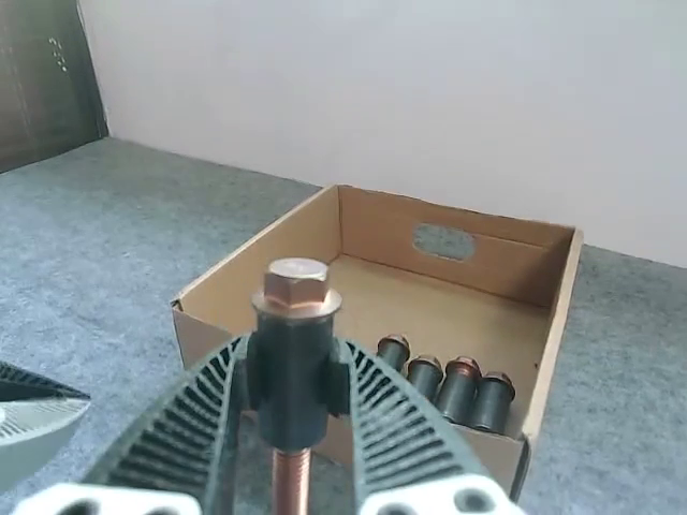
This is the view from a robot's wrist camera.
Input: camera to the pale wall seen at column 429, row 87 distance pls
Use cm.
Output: 42.6 centimetres
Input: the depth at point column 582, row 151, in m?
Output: 0.387 metres
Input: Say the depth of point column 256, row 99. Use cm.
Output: 52.9 centimetres
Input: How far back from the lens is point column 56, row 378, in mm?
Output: 308 millimetres
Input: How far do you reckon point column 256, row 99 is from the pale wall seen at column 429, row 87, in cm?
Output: 20.3 centimetres
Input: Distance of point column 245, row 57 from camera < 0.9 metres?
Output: yes
